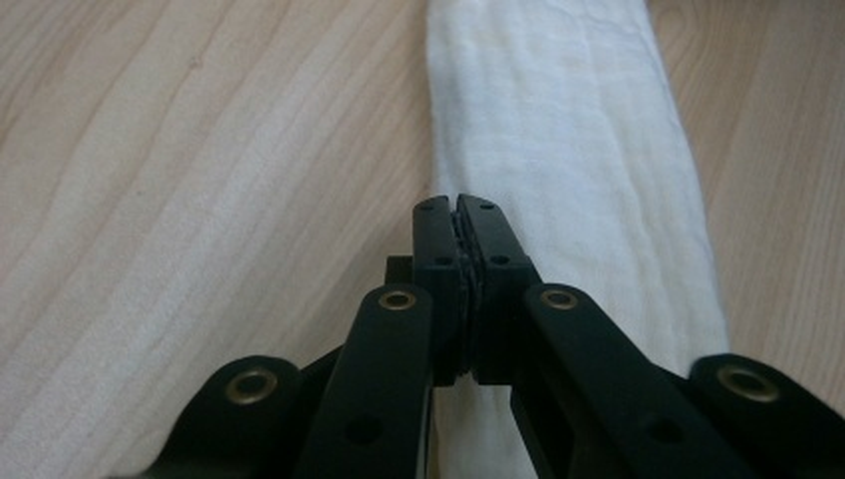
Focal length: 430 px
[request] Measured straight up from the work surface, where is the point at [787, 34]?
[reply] 0 mm
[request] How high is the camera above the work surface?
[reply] 109 mm
